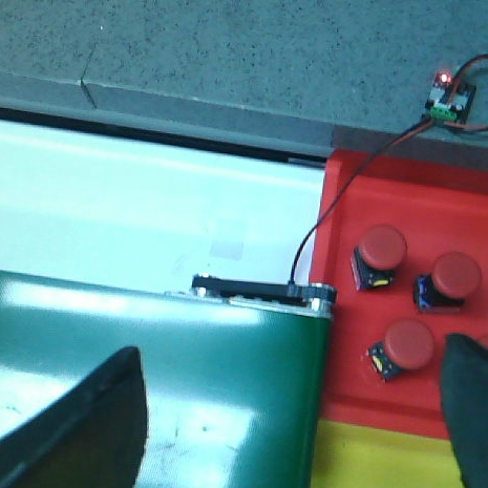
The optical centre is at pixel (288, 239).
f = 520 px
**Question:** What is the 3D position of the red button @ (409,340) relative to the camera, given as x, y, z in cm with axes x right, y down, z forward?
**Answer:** (8.9, 7.4, 38.0)

